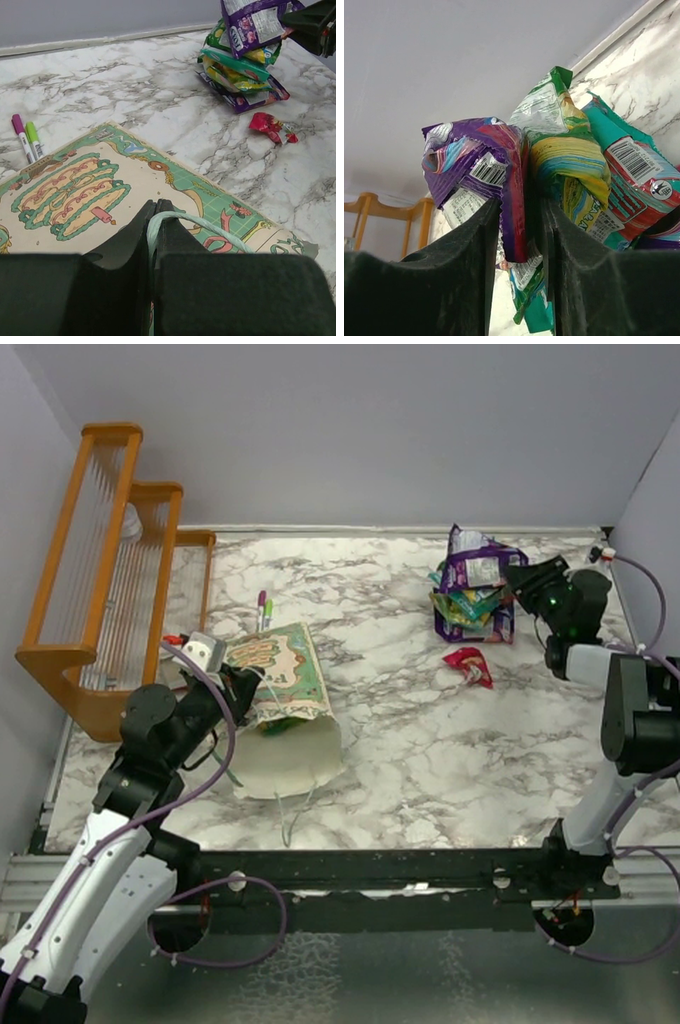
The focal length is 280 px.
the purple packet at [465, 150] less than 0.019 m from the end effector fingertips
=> no
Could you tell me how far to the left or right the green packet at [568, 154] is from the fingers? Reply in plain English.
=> Lining my fingers up with the green packet at [568, 154] takes a sideways move of 0.027 m right.
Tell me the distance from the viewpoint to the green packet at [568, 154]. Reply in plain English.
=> The distance from the camera to the green packet at [568, 154] comes out to 0.151 m.
